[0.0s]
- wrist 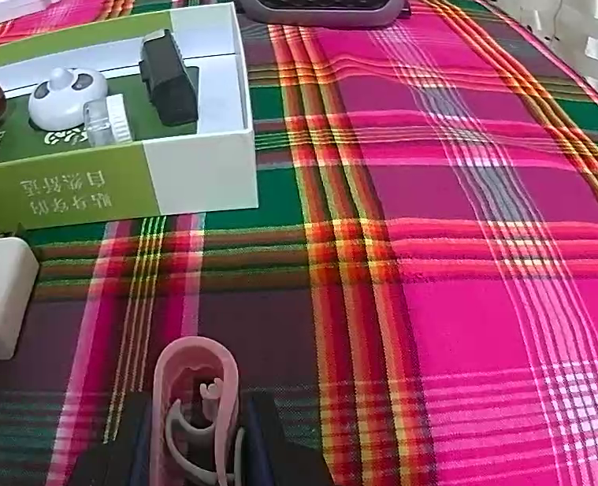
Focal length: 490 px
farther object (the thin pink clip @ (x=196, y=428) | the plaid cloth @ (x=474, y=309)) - The plaid cloth
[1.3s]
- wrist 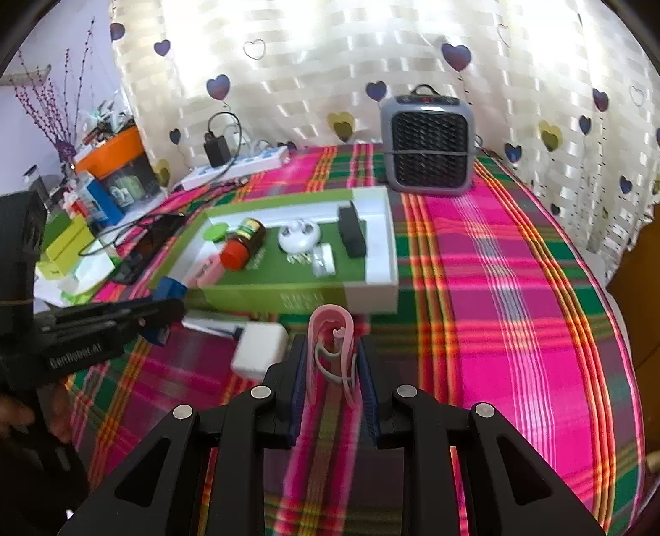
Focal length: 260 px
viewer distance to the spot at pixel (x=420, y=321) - 0.184 meters
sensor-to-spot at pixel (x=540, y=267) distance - 0.197 meters
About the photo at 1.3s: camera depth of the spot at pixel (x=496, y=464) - 0.040 meters
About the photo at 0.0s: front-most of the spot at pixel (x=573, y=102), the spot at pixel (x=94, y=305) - The spot at pixel (x=94, y=305)
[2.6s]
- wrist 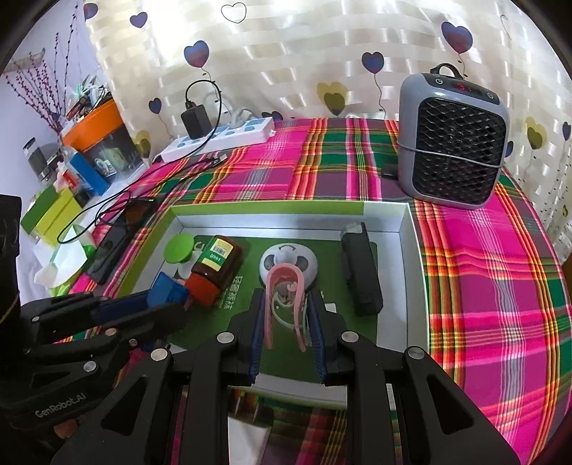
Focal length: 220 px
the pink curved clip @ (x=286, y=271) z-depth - 0.124 meters
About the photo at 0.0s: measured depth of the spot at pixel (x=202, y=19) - 0.261 meters
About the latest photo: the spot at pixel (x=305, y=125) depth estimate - 0.382 meters
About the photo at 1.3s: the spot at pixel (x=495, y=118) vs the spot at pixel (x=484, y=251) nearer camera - The spot at pixel (x=484, y=251)
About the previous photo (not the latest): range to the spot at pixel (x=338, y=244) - 0.265 meters
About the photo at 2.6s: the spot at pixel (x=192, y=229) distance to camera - 0.238 meters
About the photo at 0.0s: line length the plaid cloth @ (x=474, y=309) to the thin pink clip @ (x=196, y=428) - 0.096 meters
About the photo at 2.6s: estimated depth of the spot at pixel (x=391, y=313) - 0.137 meters
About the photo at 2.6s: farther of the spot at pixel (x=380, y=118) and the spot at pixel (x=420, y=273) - The spot at pixel (x=380, y=118)
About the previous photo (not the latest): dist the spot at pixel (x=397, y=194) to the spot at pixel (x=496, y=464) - 0.323 meters
